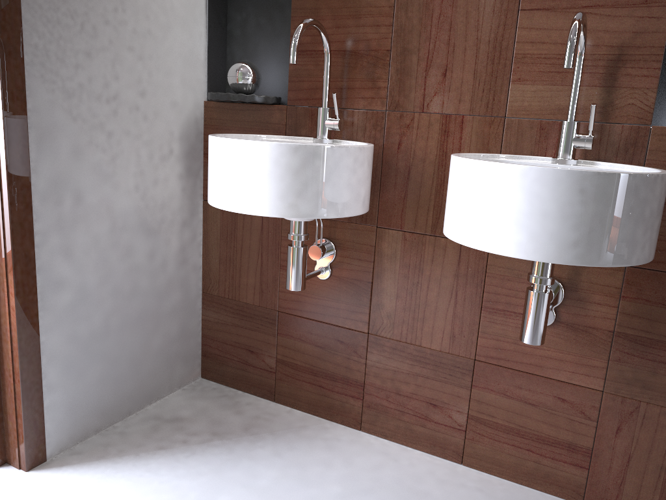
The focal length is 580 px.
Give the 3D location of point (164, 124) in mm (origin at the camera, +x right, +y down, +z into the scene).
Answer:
(-497, -371, 1699)

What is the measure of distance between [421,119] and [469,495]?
98 cm

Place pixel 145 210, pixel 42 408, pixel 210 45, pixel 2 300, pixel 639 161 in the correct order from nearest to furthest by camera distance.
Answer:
1. pixel 639 161
2. pixel 2 300
3. pixel 42 408
4. pixel 145 210
5. pixel 210 45

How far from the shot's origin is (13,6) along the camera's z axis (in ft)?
4.11

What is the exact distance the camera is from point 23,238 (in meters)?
1.36

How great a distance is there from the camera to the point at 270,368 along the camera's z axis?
189 centimetres

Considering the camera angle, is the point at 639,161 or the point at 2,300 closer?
the point at 639,161

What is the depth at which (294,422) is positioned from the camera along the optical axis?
179 centimetres

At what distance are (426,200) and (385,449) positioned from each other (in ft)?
2.40

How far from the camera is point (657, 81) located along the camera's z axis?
124cm

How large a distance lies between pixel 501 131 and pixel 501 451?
2.78 feet

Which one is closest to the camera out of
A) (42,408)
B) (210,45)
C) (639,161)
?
(639,161)

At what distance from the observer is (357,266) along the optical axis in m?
1.67

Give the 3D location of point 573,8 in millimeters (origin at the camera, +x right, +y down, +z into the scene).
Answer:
(541, -543, 1295)

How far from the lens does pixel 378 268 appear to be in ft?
5.37

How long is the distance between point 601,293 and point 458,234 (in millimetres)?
472

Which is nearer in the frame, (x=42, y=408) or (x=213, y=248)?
(x=42, y=408)

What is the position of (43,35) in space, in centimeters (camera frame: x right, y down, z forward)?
(-67, -49, 133)

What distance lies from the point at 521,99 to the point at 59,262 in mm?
1211

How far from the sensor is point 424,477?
5.10ft

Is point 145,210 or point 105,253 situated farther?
point 145,210

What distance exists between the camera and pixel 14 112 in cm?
130

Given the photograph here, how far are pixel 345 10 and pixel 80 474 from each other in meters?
1.40
